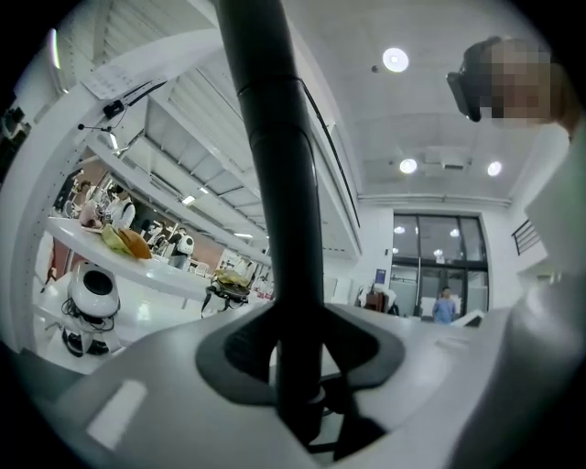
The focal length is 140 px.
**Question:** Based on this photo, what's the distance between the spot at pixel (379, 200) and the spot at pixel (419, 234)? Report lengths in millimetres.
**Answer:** 1981 millimetres

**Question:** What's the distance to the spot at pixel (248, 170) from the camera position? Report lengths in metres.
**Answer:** 2.386 metres

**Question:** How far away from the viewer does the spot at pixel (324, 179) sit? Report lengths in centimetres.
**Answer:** 187.1 centimetres

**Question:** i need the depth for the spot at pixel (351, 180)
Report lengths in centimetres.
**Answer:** 455.0 centimetres

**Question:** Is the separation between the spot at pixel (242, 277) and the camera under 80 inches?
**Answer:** yes

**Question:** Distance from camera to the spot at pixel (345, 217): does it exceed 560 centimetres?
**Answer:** no

